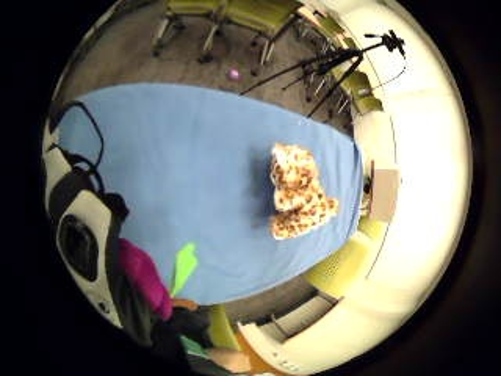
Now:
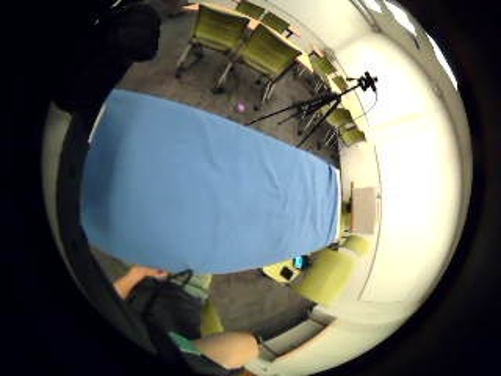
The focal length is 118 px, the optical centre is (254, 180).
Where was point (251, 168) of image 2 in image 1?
[239, 162]
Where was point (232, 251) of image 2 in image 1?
[225, 284]
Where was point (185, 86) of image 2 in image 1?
[166, 63]
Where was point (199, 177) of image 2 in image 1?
[146, 199]
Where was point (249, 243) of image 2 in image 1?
[248, 271]
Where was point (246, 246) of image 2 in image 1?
[244, 275]
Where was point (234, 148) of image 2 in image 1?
[201, 129]
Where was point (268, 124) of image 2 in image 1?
[270, 90]
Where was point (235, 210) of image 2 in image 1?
[219, 238]
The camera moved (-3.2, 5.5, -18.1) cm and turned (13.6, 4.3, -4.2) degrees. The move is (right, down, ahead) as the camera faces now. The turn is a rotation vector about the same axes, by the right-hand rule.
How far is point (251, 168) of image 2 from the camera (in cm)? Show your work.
In image 1: (239, 162)
Lens distortion: small
Without the rotation = (239, 162) rotated by (-13.6, -4.3, 4.2) degrees = (230, 189)
Parallax in x = 230 - 251 = -21 px
Pixels from centre = 230 - 254 = -24 px
Depth = (focal length × move right - pixels from centre × move ahead) / parallax = (118 × (-3.2) - (-24) × (-18.1)) / (-21) = (-377.6 - 434.4) / (-21) = -812 / (-21) = 38.7 cm
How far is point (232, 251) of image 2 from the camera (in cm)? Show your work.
In image 1: (225, 284)
Lens distortion: too large to triangulate
Estimated depth ≈ 32.1 cm
